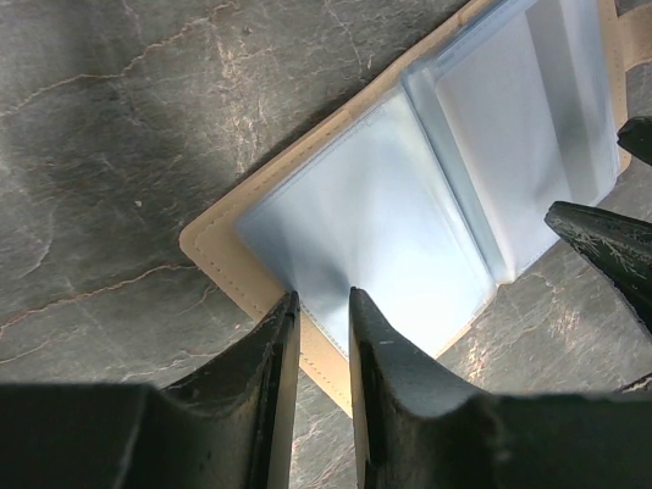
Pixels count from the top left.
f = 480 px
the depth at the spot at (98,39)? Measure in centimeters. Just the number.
10.2
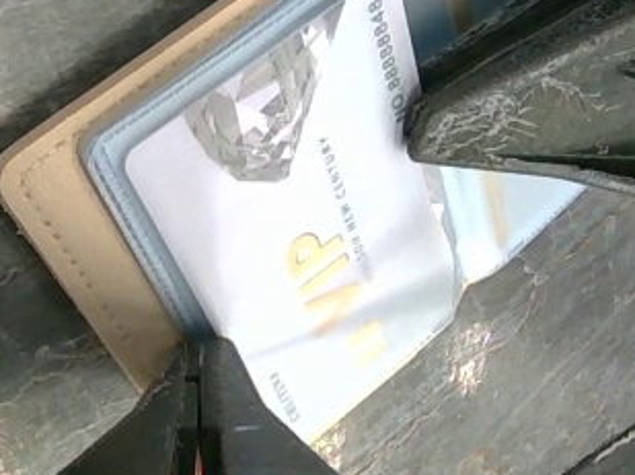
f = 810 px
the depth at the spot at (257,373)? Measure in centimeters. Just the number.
15.5
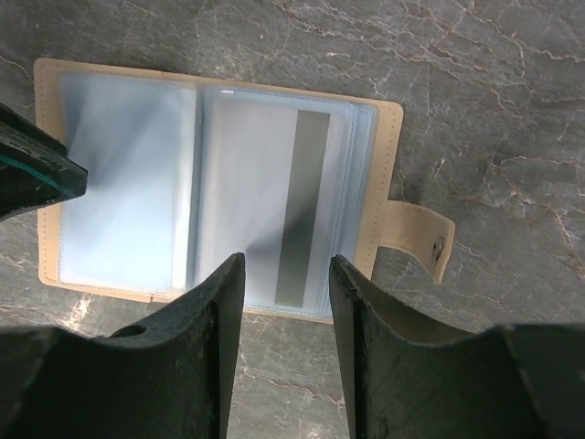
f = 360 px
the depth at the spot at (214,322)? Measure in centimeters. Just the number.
8.7
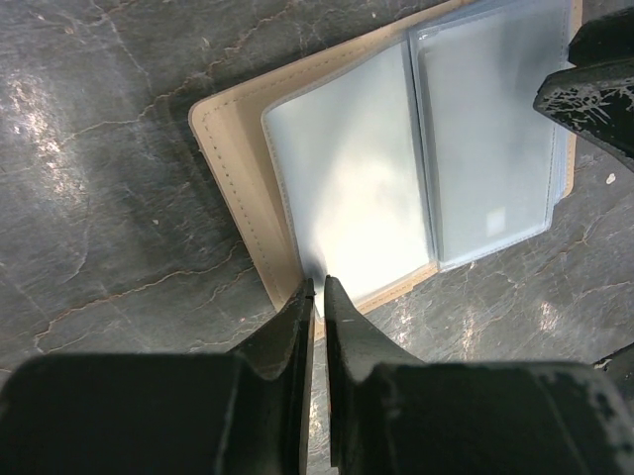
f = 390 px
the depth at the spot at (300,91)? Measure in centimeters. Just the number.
12.0
